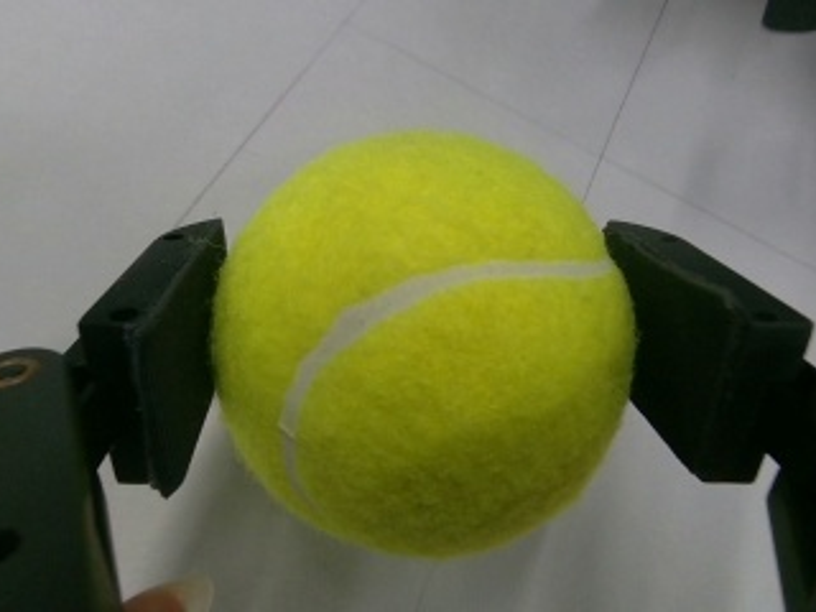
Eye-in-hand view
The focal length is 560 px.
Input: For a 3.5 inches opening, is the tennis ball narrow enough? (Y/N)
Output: Y
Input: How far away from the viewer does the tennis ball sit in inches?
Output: 2.9 inches
